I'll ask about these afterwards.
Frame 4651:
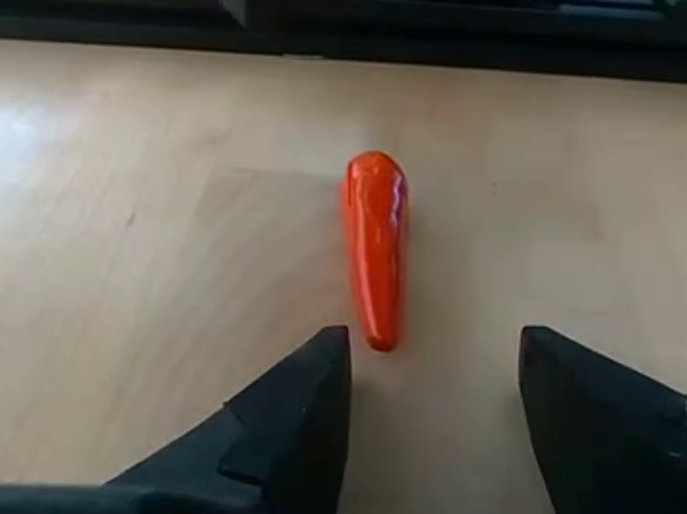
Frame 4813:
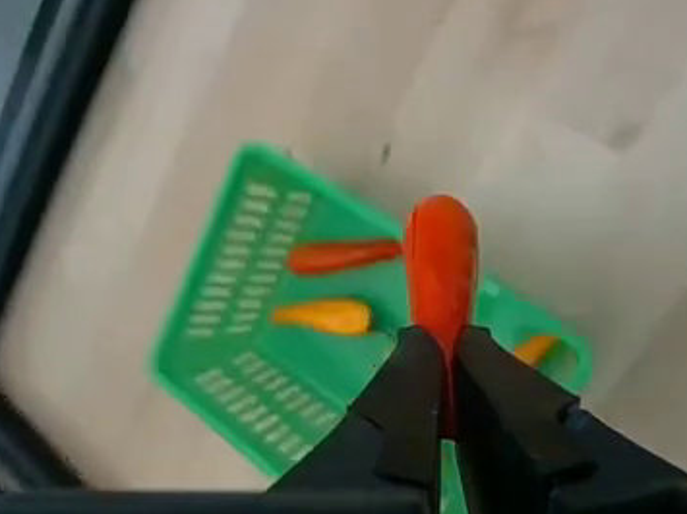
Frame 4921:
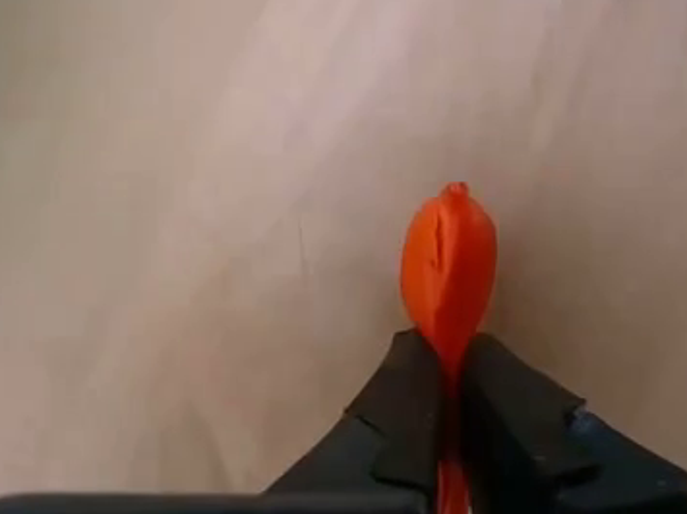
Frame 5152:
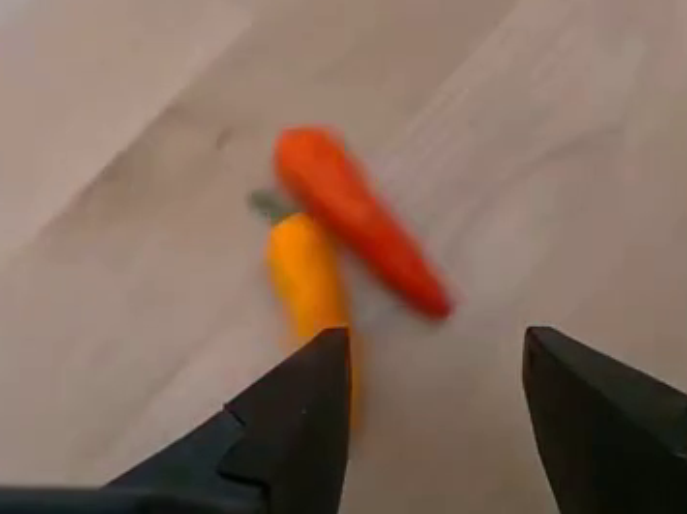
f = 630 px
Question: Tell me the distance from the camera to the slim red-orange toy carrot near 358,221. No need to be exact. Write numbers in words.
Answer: five inches

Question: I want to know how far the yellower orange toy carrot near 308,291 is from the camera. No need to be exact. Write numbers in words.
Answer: five inches

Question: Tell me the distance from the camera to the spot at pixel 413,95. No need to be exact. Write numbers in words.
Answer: six inches

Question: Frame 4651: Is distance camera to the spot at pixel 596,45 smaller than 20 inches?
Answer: yes

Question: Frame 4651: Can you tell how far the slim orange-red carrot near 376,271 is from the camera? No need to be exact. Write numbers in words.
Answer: four inches

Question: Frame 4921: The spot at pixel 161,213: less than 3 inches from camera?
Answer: no

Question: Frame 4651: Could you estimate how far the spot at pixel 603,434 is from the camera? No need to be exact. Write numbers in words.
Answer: three inches

